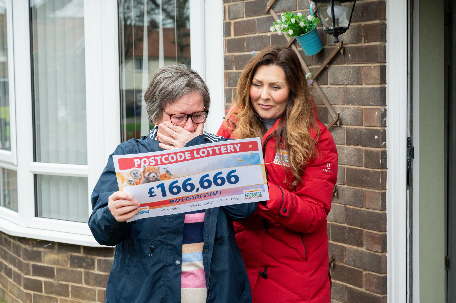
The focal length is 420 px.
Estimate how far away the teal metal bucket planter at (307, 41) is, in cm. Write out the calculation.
Edges: (306, 33), (315, 54)
True size ≈ 14.5 cm
Size in pixels = sqrt((315 - 306)^2 + (54 - 33)^2) = 23 px
Depth = focal length * true size / size in pixels = 420 * 14.5 / 23 = 264.8 cm
